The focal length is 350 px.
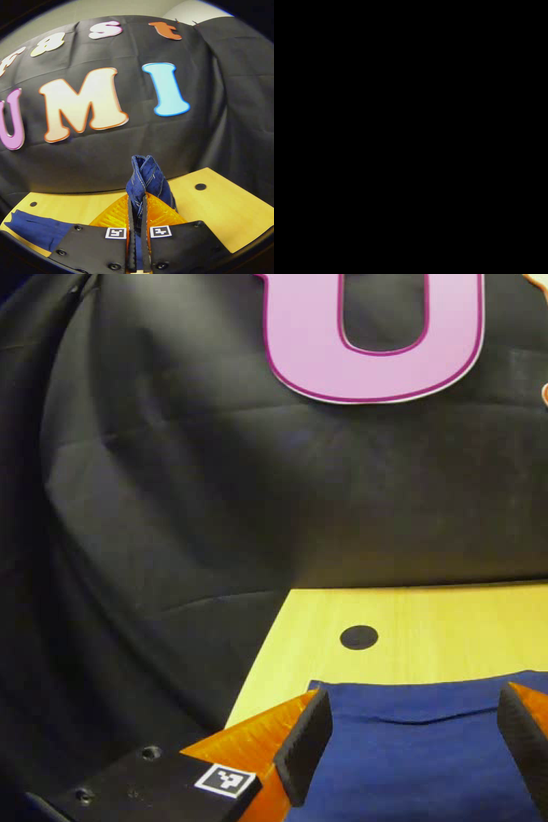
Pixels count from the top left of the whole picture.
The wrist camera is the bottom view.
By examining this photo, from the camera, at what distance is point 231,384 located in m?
0.424

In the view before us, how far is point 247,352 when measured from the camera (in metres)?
0.395

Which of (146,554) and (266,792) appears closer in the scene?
(266,792)

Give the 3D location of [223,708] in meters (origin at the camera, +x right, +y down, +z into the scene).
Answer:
(-0.167, 0.455, 0.809)

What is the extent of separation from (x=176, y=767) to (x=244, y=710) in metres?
0.343

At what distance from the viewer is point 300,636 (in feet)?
1.627

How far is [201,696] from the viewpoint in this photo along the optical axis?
0.790 meters

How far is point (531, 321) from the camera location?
24.8 centimetres

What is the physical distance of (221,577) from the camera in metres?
0.599

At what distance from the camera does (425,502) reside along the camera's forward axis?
1.403 feet

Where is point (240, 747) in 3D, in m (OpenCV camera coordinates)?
(-0.019, 0.076, 0.102)

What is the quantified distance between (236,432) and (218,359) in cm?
12.4

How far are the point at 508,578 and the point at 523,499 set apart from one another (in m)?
0.161

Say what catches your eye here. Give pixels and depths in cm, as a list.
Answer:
- yellow wooden table (541, 618): 37.1 cm

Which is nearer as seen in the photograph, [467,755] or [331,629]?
[467,755]

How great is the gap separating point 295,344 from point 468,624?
494 mm

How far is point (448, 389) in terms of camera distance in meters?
0.334

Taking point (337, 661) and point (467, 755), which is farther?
point (337, 661)
